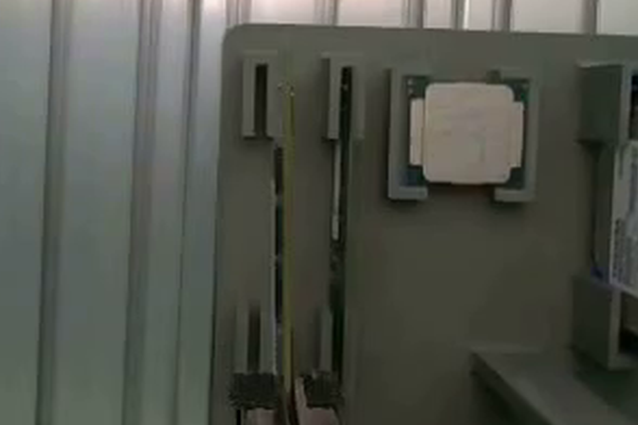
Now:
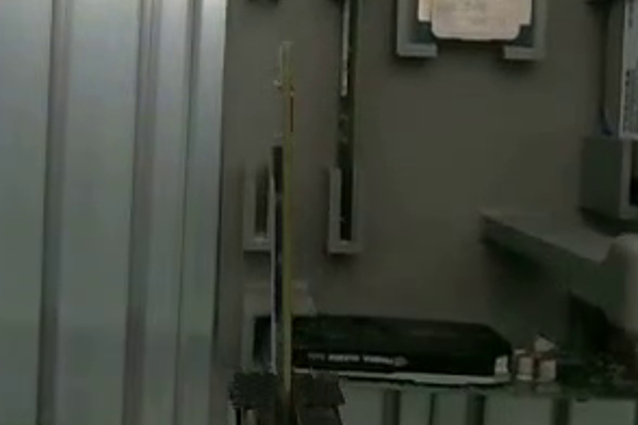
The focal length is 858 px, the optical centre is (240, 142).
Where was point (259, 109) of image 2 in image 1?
[251, 248]
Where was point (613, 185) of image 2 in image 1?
[602, 332]
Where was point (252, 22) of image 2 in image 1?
[245, 164]
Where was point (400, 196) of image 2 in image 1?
[391, 333]
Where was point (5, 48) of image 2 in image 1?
out of view
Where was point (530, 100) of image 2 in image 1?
[521, 238]
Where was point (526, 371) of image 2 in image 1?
out of view
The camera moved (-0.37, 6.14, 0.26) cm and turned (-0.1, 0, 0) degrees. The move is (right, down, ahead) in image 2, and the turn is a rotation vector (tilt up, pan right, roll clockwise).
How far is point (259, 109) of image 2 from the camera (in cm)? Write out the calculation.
Match in image 1: (251, 248)
Lens distortion: small
Corrected for the turn = (251, 248) rotated by (0.1, 0, 0) degrees = (251, 246)
Disparity in y = 246 - 109 = 137 px
Pixels from centre = 246 - 142 = 104 px
Depth = (focal length * move down - pixels from centre * move ahead) / disparity = (858 * 6.14 - 104 * 0.26) / 137 = (5268.12 - 27.04) / 137 = 5241.08 / 137 = 38.3 cm
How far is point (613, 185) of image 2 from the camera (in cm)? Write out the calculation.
Match in image 1: (602, 332)
Lens distortion: small
Corrected for the turn = (602, 332) rotated by (0.1, 0, 0) degrees = (602, 330)
Disparity in y = 330 - 185 = 145 px
Pixels from centre = 330 - 142 = 188 px
Depth = (focal length * move down - pixels from centre * move ahead) / disparity = (858 * 6.14 - 188 * 0.26) / 145 = (5268.12 - 48.88) / 145 = 5219.24 / 145 = 36.0 cm
